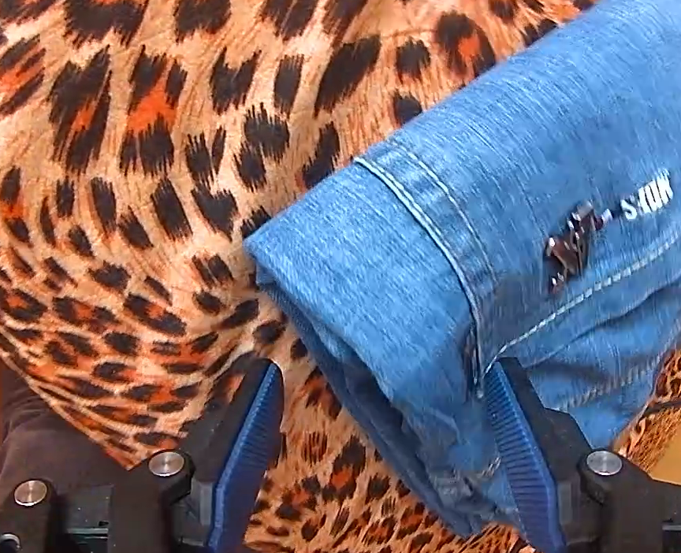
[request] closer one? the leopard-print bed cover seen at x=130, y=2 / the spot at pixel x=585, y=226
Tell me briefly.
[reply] The leopard-print bed cover seen at x=130, y=2, I think.
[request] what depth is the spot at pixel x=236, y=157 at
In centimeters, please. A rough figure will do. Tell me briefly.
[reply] 11 centimeters.
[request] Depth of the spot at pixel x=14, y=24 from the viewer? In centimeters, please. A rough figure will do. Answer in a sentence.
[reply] It's 7 centimeters away.
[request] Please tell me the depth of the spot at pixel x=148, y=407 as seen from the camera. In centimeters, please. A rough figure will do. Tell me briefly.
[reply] Close to 13 centimeters.
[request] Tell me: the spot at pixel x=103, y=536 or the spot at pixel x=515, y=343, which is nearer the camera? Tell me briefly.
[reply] Looks like the spot at pixel x=103, y=536.
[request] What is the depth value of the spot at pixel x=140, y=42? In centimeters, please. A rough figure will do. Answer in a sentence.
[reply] The camera is 9 centimeters from the spot at pixel x=140, y=42.
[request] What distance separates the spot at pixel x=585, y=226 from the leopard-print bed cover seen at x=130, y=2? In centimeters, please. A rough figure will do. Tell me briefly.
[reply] Looks like 12 centimeters.
